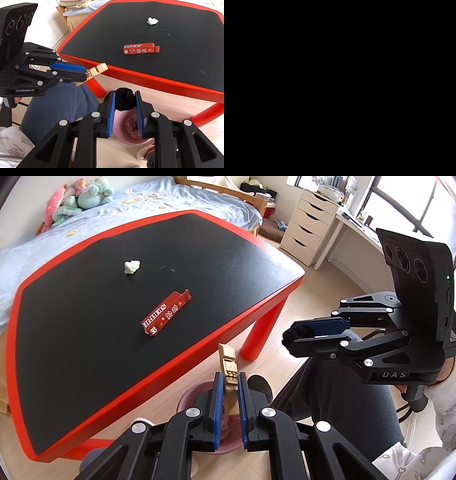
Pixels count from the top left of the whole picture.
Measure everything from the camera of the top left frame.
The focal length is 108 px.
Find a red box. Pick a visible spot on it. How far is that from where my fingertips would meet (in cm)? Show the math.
Where the fingertips would meet: at (125, 97), depth ≈ 12.9 cm
Red box: at (140, 49), depth ≈ 27.4 cm
Forward = object depth - fingertip depth = 27.4 - 12.9 = 14.5 cm
Right of the fingertips ≈ 4.0 cm
Down from the fingertips ≈ -8.5 cm
Distance = √(forward² + right² + down²) = √(14.5² + 4.0² + (-8.5)²) = 17.3 cm
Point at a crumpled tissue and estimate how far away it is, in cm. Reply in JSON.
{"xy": [152, 21], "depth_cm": 33.8}
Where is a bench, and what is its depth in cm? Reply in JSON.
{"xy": [185, 66], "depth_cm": 22.4}
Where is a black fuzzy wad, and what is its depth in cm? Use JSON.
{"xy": [125, 97], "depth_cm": 11.6}
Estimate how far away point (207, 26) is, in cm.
29.5
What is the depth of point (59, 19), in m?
1.299
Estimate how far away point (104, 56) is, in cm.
30.1
